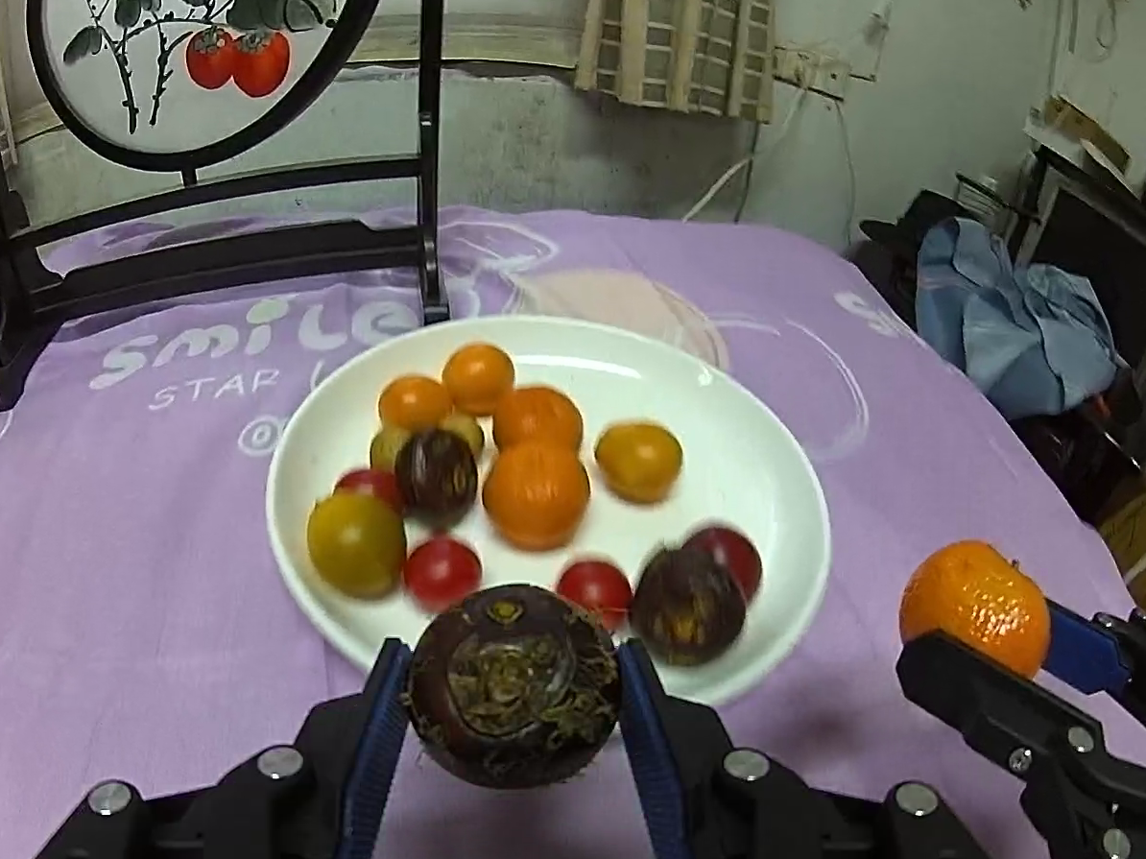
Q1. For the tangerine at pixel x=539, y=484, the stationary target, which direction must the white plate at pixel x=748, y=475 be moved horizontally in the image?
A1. left

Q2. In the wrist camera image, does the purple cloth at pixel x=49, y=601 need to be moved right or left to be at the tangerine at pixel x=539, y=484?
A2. right

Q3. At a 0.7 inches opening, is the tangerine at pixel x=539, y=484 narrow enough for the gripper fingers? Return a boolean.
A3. false

